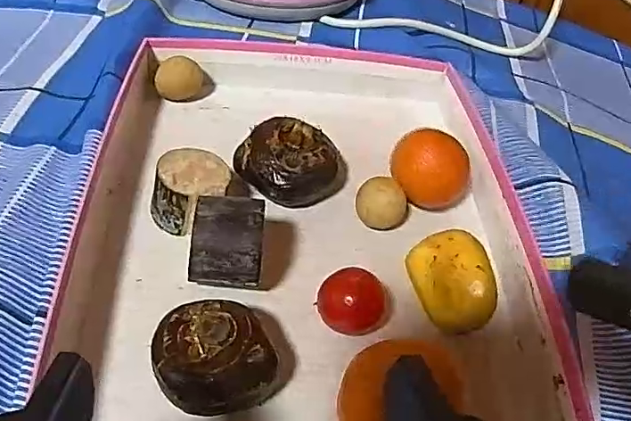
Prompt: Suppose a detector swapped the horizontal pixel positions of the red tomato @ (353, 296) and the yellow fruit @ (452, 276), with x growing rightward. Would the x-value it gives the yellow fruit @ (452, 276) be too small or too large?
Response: too small

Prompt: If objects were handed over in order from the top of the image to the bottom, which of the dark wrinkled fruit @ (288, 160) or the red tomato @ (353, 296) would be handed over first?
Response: the dark wrinkled fruit

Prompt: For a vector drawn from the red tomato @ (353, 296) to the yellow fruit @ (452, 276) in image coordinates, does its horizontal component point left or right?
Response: right

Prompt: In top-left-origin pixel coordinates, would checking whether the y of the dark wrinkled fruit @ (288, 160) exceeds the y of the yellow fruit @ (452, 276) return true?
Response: no

